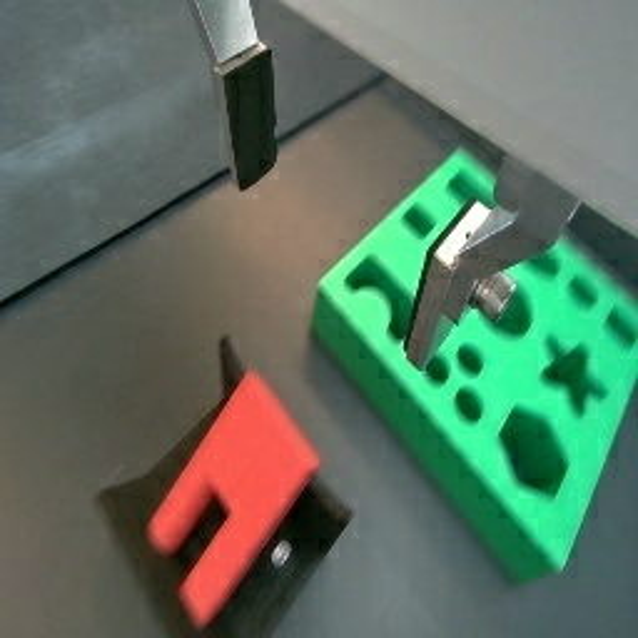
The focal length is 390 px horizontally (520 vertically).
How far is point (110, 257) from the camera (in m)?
0.363
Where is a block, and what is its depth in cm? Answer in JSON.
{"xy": [517, 419], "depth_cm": 31.2}
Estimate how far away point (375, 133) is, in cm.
50.5
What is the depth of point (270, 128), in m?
0.157
